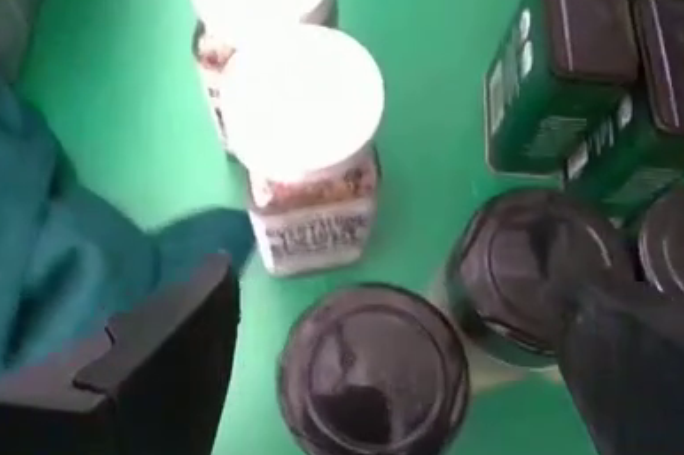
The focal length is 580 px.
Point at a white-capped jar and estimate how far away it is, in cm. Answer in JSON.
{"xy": [302, 94], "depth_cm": 15.6}
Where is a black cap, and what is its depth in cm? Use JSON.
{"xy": [373, 379], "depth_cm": 12.9}
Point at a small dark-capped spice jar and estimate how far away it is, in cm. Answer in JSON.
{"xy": [537, 246], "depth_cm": 14.5}
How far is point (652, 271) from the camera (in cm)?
14.6
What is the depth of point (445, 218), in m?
0.26
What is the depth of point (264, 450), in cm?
21.7
